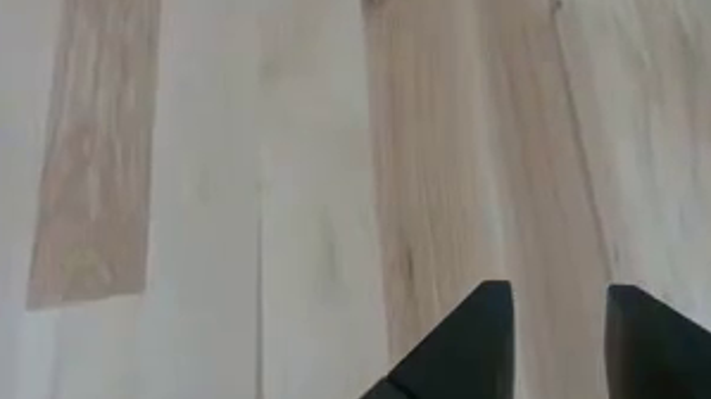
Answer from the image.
point (424, 179) camera range: 28.4 cm
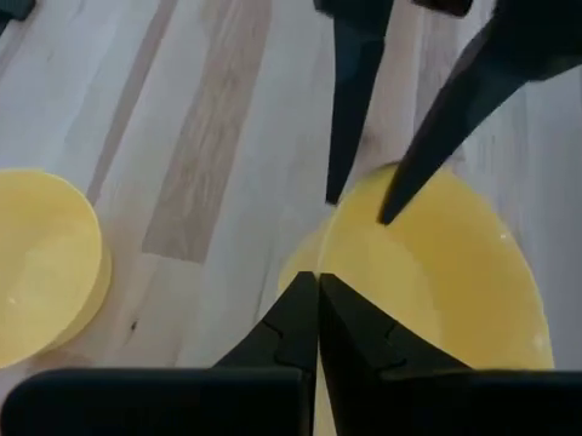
point (412, 156) camera range: 12.6 cm
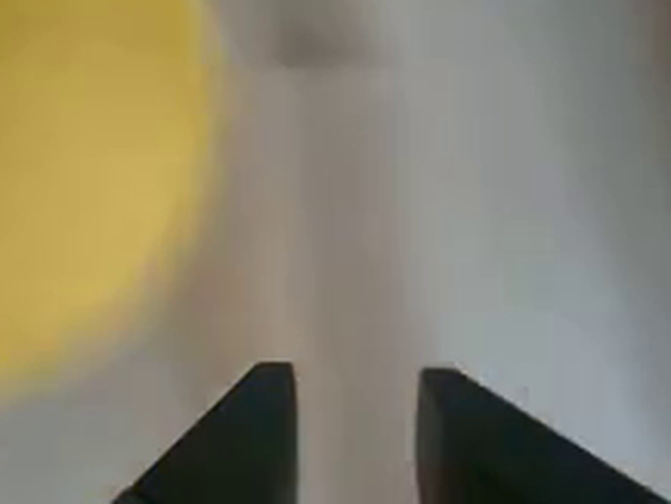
point (258, 217) camera range: 34.5 cm
